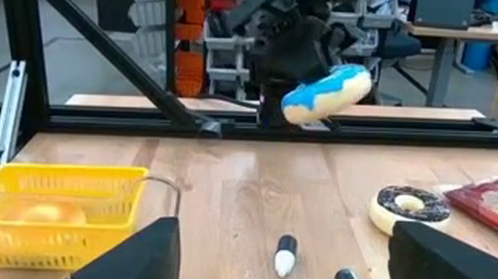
[INFO] remaining gripper advance to the donut near (400, 203): 376 millimeters
[INFO] lateral correction for the donut near (400, 203): right
